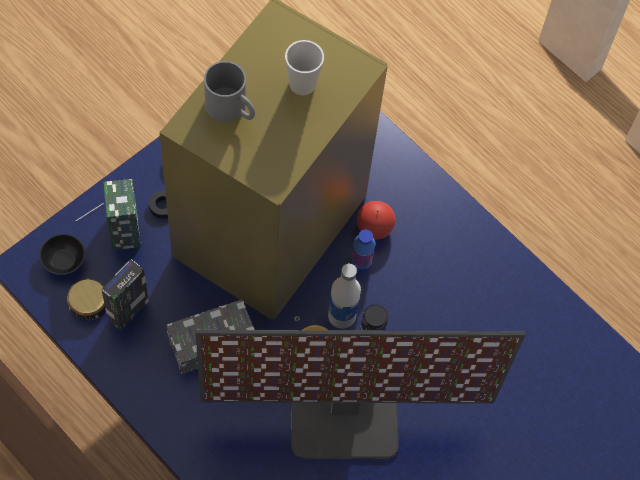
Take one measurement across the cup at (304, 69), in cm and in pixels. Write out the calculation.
True size ≈ 10.1 cm
Edges: (304, 40), (304, 94)
Size in pixels = 94 − 40 = 54 px
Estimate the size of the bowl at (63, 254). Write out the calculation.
True size ≈ 9.5 cm
Edges: (39, 254), (84, 254)
Size in pixels = 84 − 39 = 45 px
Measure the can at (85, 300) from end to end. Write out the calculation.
True size ≈ 8.9 cm
Edges: (84, 279), (87, 320)
Size in pixels = √((87 − 84)² + (320 − 279)²) = 41 px
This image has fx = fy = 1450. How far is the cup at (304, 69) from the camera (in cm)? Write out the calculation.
Depth = focal length × true size / size in pixels = 1450 × 10.1 / 54 = 271.2 cm
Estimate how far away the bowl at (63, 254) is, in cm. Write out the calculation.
Depth = focal length × true size / size in pixels = 1450 × 9.5 / 45 = 306.1 cm
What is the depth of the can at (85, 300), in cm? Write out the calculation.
Depth = focal length × true size / size in pixels = 1450 × 8.9 / 41 = 314.8 cm
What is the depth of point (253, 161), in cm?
265.0
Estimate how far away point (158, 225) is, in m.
3.18
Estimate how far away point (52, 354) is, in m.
3.83
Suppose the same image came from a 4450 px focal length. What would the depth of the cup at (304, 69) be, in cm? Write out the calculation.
Depth = focal length × true size / size in pixels = 4450 × 10.1 / 54 = 832.3 cm
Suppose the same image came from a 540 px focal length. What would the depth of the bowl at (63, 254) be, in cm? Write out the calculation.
Depth = focal length × true size / size in pixels = 540 × 9.5 / 45 = 114.0 cm
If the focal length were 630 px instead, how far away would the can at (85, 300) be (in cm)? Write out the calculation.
Depth = focal length × true size / size in pixels = 630 × 8.9 / 41 = 136.8 cm
